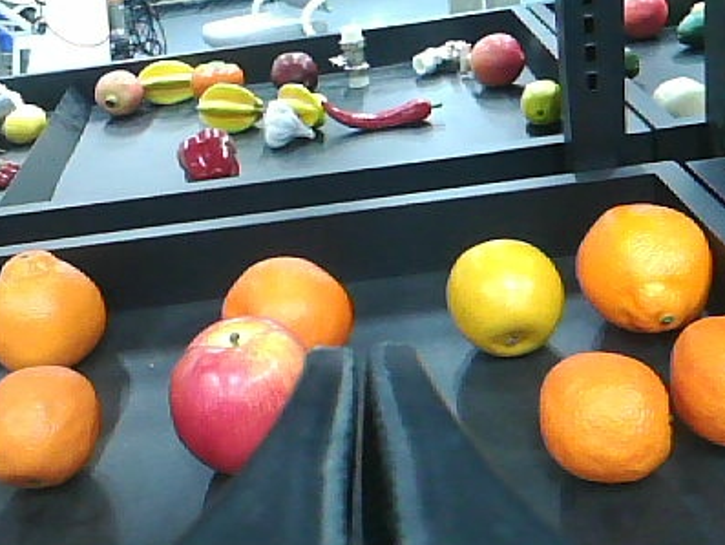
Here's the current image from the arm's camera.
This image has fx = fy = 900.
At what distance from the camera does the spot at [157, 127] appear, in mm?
Roughly 1405 mm.
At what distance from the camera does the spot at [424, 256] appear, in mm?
Roughly 816 mm.
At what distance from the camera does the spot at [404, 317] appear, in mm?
Roughly 756 mm.
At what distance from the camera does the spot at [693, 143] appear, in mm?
Roughly 867 mm.
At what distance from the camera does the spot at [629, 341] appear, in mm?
Roughly 674 mm.
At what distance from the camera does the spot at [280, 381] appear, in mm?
Roughly 556 mm.
